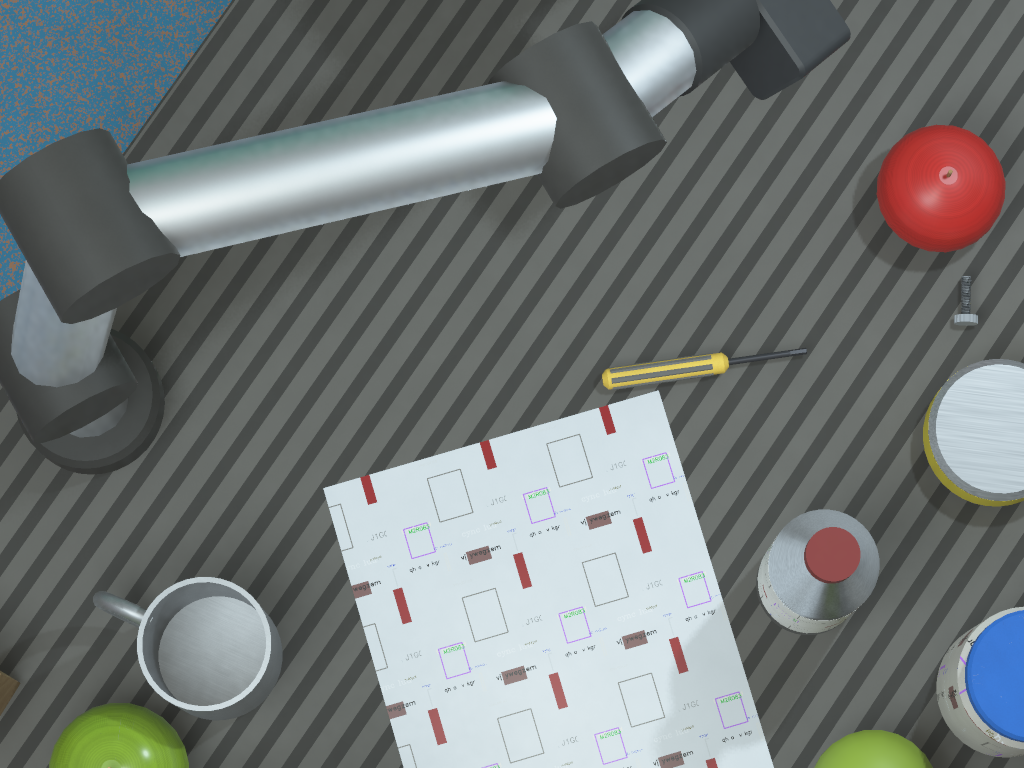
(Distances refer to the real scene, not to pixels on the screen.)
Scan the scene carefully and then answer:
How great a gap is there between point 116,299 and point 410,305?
1.335 ft

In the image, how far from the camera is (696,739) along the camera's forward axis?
6.421 feet

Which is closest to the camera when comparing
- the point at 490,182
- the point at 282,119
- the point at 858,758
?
the point at 490,182

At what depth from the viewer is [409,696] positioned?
196.2cm

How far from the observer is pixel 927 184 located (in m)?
1.940

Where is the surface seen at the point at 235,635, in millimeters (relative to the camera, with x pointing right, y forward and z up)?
(-164, 1964, -149)

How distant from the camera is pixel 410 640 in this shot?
1.967 m

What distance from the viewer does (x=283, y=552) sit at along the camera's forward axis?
1.976m

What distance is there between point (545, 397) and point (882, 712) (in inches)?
10.82

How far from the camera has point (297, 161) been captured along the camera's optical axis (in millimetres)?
1614

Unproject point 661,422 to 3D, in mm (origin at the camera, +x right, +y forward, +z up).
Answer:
(90, 1987, -23)

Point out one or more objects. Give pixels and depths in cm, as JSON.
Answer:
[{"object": "mug", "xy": [204, 646], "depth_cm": 196.3}, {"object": "screwdriver", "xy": [681, 368], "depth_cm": 197.9}]

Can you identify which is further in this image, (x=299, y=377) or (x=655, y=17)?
(x=299, y=377)

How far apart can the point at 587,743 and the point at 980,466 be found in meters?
0.284

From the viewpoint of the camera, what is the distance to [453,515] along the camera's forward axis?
1979 mm

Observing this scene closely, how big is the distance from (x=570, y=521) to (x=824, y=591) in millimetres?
203

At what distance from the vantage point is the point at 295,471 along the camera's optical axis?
1.983 m

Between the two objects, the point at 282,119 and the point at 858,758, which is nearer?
the point at 858,758
